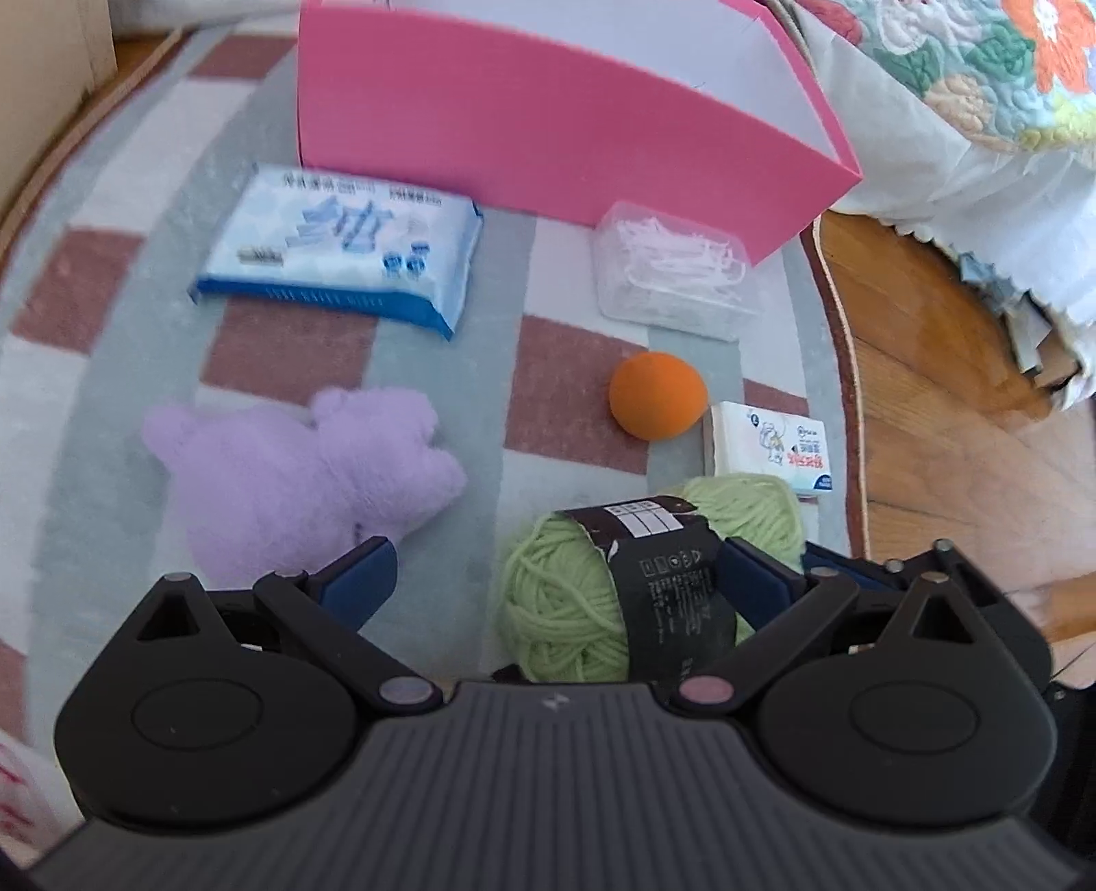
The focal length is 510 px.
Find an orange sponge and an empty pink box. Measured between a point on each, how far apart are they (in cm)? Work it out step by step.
Orange sponge: at (657, 394), depth ≈ 21.3 cm
Empty pink box: at (548, 130), depth ≈ 20.3 cm
Offset across the image ≈ 12.7 cm
Depth offset = 21.3 − 20.3 = 1.0 cm
Straight-line distance = √(offset across the image² + depth offset²) = √(12.7² + 1.0²) = 12.7 cm
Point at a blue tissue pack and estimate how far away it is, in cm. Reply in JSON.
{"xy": [342, 247], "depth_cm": 19.3}
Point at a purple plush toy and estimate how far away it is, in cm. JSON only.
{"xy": [295, 480], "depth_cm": 14.7}
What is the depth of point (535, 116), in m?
0.194
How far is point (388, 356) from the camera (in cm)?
20.9
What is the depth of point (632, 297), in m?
0.244
